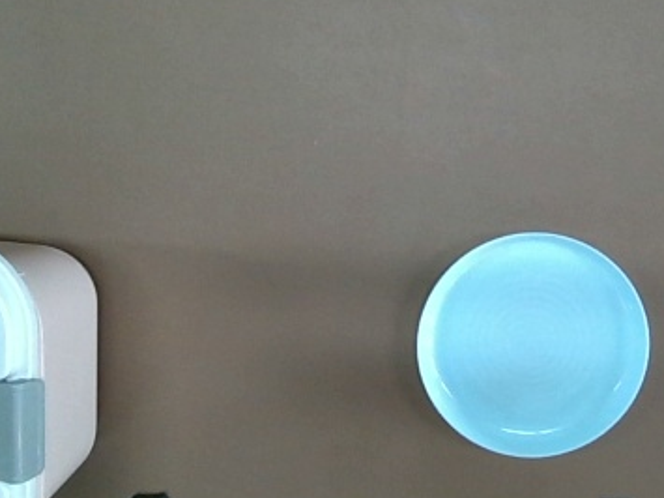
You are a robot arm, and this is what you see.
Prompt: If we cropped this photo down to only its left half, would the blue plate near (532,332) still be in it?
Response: No.

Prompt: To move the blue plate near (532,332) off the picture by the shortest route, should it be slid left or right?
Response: Right.

